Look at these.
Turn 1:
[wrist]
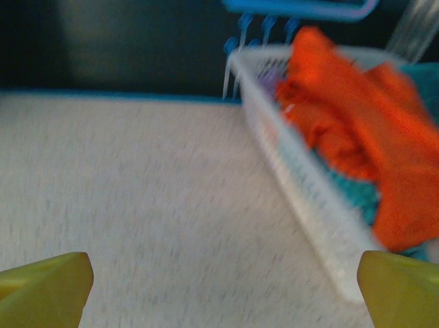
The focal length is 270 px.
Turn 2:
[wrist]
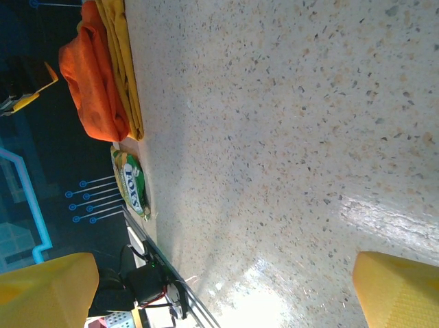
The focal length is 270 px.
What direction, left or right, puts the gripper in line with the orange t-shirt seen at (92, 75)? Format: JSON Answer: {"result": "left"}
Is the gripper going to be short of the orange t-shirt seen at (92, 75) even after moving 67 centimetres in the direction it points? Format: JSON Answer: {"result": false}
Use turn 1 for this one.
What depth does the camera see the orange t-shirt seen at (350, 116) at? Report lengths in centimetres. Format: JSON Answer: {"result_cm": 25.7}
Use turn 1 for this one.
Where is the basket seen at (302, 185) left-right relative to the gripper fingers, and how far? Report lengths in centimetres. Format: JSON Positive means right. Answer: {"right_cm": 7.7}
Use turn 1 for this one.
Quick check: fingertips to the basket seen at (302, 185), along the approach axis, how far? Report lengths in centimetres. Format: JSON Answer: {"result_cm": 15.8}
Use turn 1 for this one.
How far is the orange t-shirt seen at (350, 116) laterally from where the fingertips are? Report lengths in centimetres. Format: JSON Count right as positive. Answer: {"right_cm": 12.2}
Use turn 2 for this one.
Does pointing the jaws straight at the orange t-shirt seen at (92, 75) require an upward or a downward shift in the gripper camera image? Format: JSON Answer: {"result": "up"}
